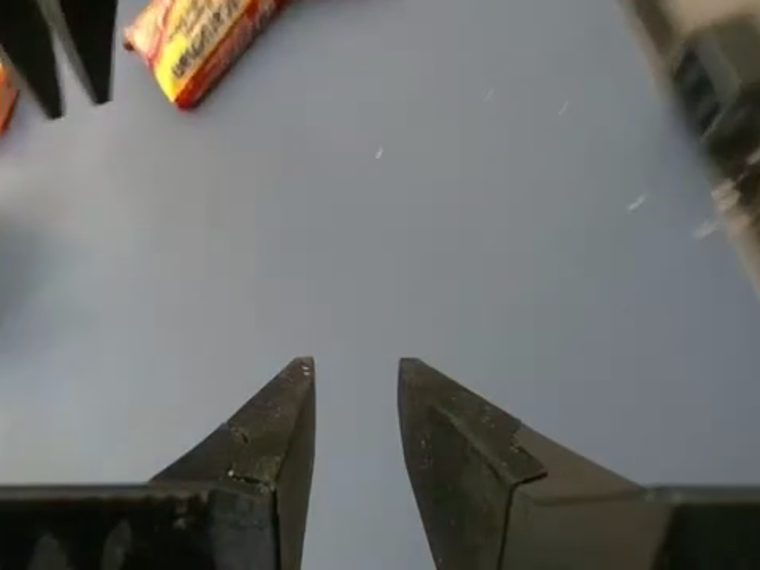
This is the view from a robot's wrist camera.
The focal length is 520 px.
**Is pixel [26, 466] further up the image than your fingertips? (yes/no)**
No.

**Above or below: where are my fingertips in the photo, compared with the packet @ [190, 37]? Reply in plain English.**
In the photo, the fingertips are below the packet @ [190, 37].

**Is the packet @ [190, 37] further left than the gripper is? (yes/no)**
yes

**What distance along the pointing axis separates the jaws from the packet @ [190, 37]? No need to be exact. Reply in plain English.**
To be level with the packet @ [190, 37], the gripper must still advance 38 centimeters.

